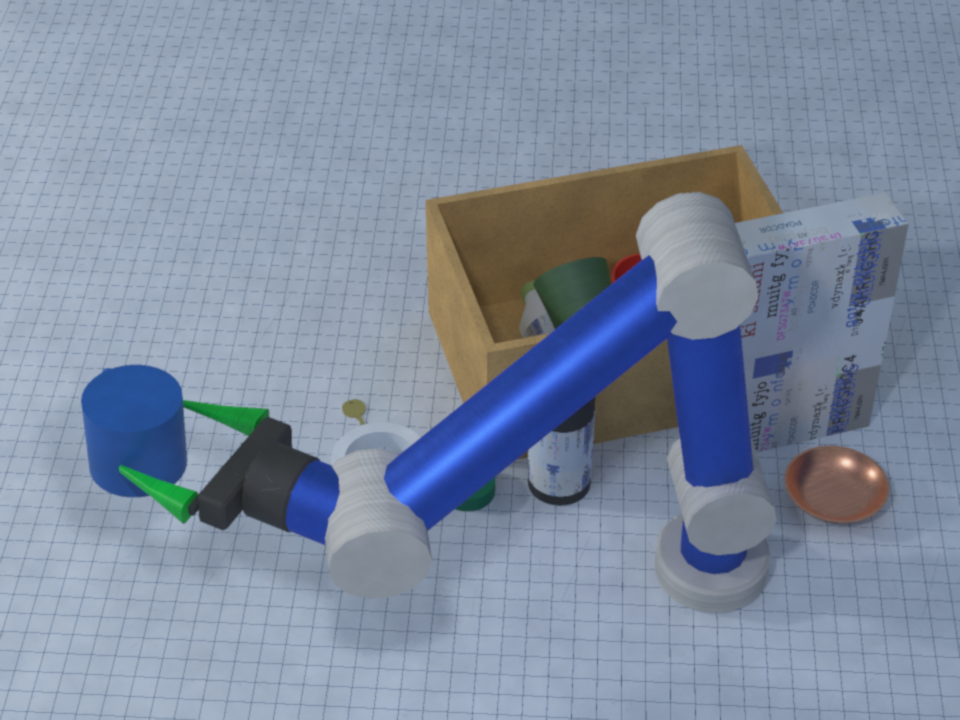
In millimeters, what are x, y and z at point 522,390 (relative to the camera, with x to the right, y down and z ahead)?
(37, 26, 1659)

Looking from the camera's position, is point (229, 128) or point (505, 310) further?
point (229, 128)

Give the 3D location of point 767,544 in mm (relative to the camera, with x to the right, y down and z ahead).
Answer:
(296, 190, 1979)

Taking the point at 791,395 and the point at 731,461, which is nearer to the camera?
the point at 731,461

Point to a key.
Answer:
(354, 409)

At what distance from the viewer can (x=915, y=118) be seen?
8.401ft

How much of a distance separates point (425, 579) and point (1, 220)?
79.7 cm

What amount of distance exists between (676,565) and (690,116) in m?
0.814

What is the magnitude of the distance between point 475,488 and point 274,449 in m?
0.182

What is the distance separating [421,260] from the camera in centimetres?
235.4

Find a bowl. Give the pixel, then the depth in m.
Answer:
(836, 484), 2.078 m

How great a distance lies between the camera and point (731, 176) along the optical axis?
225.5 cm

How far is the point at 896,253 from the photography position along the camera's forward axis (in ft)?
6.456

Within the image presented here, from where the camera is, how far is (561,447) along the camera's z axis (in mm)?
1999

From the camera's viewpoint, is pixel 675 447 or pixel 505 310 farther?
pixel 505 310

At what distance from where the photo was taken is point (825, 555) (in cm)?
201.0

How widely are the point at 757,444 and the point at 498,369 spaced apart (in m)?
0.313

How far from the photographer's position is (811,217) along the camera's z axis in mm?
1951

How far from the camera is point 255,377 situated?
2206mm
